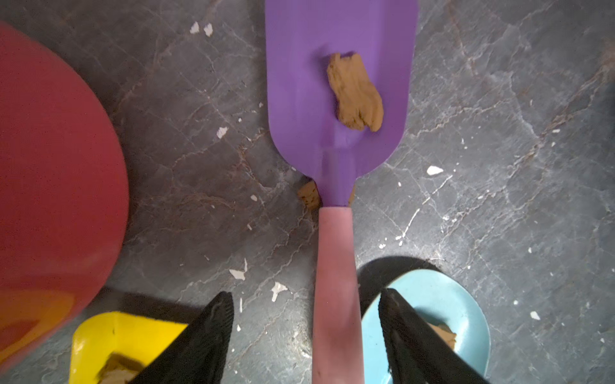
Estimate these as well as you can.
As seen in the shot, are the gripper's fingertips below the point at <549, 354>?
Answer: No
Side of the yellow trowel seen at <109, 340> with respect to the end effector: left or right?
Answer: Left
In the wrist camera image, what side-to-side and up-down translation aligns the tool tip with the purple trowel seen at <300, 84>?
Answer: Left 0.4 cm; up 8.1 cm
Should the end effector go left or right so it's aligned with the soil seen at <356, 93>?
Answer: Right
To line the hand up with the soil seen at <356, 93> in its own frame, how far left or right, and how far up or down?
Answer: Right 2.5 cm; up 7.7 cm
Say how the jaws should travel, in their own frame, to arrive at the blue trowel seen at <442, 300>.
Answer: Right 7.6 cm; down 2.1 cm; forward 1.7 cm
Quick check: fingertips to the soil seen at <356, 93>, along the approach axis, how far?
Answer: 5.5 cm
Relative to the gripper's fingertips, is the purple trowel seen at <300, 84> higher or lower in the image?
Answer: Higher
